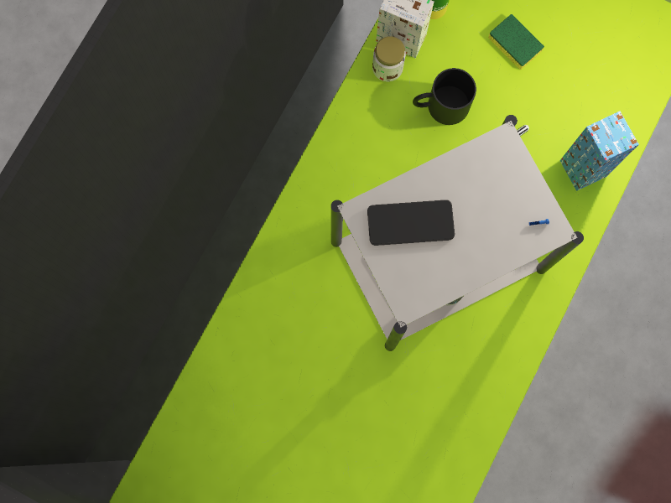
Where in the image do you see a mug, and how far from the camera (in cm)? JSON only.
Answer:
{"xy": [450, 95], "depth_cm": 204.1}

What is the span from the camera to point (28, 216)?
1.529 meters

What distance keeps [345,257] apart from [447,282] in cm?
35.1

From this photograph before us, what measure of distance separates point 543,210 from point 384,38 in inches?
20.34

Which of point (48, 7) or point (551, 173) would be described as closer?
point (551, 173)

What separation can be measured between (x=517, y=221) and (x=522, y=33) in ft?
1.773

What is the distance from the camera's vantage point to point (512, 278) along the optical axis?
1.964 meters

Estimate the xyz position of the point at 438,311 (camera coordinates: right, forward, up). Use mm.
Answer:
(203, 1951, -118)

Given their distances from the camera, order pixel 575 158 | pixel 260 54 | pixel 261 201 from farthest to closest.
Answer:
pixel 261 201, pixel 260 54, pixel 575 158

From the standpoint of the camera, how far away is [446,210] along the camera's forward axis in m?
1.683

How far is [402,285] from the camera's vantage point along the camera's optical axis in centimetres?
166.5

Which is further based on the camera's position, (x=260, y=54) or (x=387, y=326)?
(x=260, y=54)

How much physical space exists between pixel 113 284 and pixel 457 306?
744 millimetres

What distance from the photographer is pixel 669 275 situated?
2806 millimetres

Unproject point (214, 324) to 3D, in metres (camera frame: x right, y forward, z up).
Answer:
(-0.239, 1.950, -0.145)

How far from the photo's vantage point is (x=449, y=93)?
6.698ft

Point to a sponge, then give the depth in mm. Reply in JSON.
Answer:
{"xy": [516, 42], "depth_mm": 2041}

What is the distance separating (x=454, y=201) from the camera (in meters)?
1.694

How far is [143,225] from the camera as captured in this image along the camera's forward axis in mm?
2129
